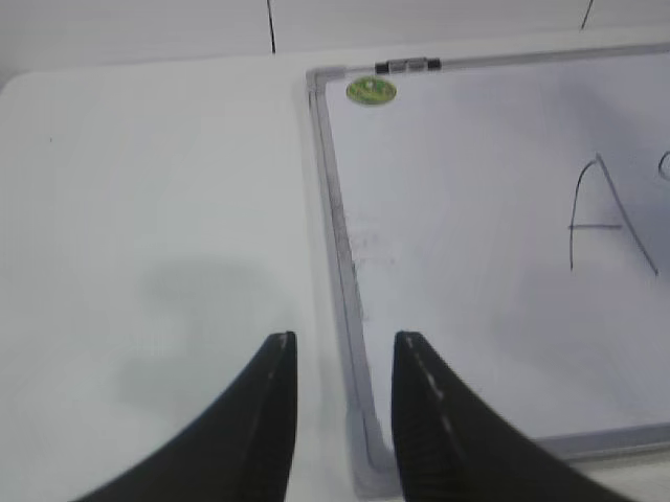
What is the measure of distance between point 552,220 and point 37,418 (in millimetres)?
407

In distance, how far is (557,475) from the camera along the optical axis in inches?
2.62

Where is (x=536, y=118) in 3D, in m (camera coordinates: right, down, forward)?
(0.203, -0.117, 0.523)

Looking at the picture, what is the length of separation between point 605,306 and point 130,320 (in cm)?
34.9

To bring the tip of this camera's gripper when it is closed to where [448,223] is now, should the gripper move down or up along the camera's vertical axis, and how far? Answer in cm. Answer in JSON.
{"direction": "up", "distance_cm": 4.4}

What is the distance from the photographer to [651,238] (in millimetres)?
418

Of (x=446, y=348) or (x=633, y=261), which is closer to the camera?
(x=446, y=348)

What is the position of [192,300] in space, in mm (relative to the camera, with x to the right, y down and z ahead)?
(-109, 51, 394)

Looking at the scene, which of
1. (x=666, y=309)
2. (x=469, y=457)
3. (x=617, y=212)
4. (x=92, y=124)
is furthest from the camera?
(x=92, y=124)

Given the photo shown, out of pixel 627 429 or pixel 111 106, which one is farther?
pixel 111 106

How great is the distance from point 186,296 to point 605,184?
1.214 ft

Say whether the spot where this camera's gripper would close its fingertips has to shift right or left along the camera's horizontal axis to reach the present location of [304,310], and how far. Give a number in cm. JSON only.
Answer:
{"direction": "left", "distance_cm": 2.6}

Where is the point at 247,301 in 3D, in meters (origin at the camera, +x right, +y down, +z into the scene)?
(-0.067, 0.052, 0.393)

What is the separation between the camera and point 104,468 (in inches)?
12.37

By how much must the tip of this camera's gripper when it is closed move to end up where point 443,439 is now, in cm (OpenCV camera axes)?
(1.3, -0.5, -4.4)

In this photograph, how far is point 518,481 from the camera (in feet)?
0.212

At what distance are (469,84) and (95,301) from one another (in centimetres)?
42.8

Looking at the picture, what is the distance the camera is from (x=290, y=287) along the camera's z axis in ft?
1.319

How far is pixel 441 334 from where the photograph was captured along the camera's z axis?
0.364 m

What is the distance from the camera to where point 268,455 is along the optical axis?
81mm

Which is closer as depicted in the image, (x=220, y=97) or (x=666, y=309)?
(x=666, y=309)

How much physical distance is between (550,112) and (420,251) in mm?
235

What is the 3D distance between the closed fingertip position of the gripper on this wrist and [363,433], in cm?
22.0

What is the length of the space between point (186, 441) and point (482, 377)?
0.302 meters

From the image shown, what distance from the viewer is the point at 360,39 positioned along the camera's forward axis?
62.8 centimetres

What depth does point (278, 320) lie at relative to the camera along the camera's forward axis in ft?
1.252

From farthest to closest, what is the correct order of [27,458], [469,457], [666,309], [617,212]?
1. [617,212]
2. [666,309]
3. [27,458]
4. [469,457]
